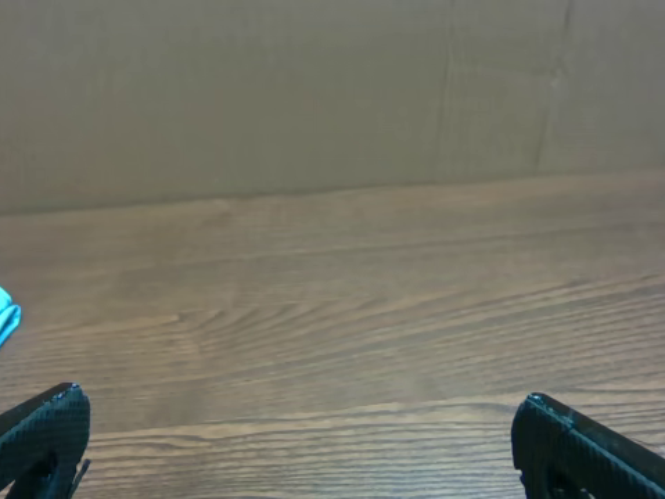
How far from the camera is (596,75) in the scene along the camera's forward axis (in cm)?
59.3

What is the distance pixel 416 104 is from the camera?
1.907ft

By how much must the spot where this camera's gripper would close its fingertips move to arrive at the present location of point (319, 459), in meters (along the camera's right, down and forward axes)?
(-0.001, 0.091, 0.173)

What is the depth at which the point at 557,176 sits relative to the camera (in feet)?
2.110

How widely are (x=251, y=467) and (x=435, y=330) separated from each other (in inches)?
7.08

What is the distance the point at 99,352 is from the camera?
1.142ft

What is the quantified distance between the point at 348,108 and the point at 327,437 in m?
0.416

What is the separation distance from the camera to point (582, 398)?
30.7cm

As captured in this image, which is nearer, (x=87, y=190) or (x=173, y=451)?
(x=173, y=451)

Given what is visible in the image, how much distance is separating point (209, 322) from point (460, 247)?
268mm

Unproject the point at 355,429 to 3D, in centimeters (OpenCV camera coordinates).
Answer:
(1.4, 11.4, 28.7)

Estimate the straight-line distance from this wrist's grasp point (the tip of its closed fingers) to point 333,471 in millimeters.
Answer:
193

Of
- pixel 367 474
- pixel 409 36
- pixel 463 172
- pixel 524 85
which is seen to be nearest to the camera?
pixel 367 474

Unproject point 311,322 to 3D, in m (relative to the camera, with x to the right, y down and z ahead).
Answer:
(-0.019, 0.061, 0.379)

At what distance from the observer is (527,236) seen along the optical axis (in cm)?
50.0

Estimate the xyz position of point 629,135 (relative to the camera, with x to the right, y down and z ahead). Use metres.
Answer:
(0.409, -0.158, 0.641)

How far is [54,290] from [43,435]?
0.413m

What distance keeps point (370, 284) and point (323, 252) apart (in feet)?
0.242

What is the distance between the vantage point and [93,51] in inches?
19.73

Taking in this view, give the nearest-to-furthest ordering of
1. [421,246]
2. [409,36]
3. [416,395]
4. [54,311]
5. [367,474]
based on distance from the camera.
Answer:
[367,474] < [416,395] < [54,311] < [421,246] < [409,36]

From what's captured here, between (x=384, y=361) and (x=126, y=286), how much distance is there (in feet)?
0.858

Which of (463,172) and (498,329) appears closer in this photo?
(498,329)

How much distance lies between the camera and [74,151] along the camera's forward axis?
0.557 metres

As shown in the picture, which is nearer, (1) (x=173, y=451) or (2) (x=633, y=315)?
(1) (x=173, y=451)

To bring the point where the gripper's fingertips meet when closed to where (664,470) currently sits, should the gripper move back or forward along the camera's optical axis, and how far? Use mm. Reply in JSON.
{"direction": "back", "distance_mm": 30}

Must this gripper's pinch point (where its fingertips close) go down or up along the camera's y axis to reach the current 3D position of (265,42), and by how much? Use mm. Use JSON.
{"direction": "up", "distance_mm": 276}

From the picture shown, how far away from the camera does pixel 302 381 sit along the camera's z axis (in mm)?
321
